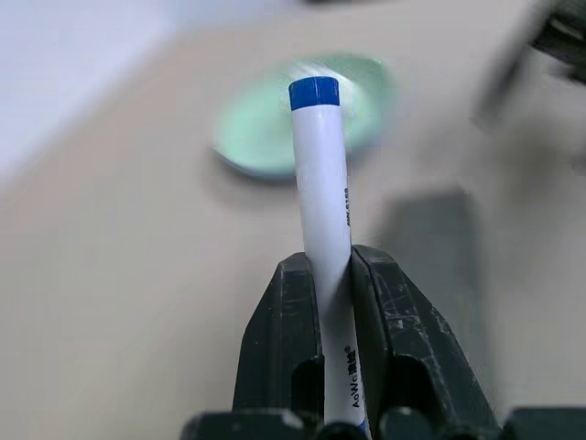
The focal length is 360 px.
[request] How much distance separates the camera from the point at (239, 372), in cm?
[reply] 6.2 cm.
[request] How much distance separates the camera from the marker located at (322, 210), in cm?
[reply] 9.4 cm.
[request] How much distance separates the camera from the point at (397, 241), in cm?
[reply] 25.2 cm.
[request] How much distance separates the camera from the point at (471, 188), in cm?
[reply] 26.6 cm.
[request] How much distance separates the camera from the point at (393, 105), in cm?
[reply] 35.5 cm.
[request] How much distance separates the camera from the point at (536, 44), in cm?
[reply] 21.7 cm.
